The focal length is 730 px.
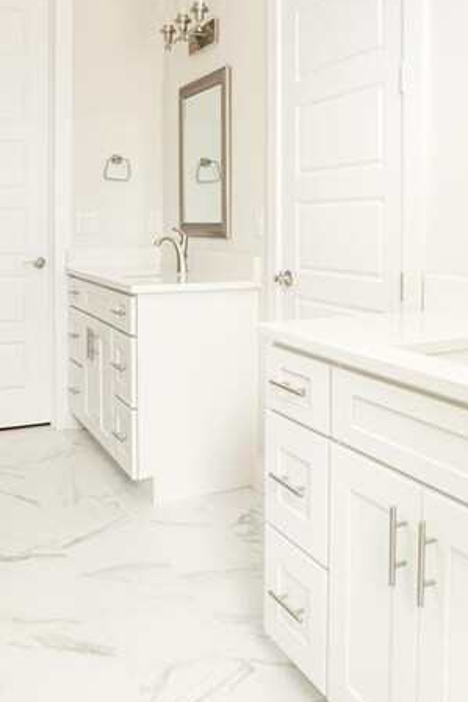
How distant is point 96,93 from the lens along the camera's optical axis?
3.82 m

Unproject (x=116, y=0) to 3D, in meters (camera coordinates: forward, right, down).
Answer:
(3.78, -0.64, -1.90)

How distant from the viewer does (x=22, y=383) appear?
3957 mm

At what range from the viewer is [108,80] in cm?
383

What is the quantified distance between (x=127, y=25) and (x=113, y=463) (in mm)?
2302

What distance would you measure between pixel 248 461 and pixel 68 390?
1.25 m

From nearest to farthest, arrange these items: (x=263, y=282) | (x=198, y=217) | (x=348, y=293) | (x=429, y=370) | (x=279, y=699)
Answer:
(x=429, y=370) → (x=279, y=699) → (x=348, y=293) → (x=263, y=282) → (x=198, y=217)

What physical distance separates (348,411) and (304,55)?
1.57 meters

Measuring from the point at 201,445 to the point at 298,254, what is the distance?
879 millimetres

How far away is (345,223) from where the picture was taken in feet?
7.78

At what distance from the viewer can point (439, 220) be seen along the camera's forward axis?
195 centimetres

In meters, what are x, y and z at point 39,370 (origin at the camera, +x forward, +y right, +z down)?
(3.98, -1.02, 0.08)

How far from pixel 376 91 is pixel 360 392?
1.14m

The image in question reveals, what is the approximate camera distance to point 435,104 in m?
1.91

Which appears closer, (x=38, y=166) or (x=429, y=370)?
(x=429, y=370)

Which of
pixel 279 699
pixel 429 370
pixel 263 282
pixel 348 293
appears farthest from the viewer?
pixel 263 282

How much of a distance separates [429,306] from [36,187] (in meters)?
2.55

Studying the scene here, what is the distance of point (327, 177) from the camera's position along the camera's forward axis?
2441mm

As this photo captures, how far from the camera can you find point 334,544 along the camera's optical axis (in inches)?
61.8

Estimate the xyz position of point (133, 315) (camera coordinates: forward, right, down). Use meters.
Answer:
(2.81, -0.38, -0.15)

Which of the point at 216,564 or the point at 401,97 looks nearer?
the point at 401,97

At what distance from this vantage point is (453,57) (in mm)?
1824

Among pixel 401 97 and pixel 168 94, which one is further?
pixel 168 94
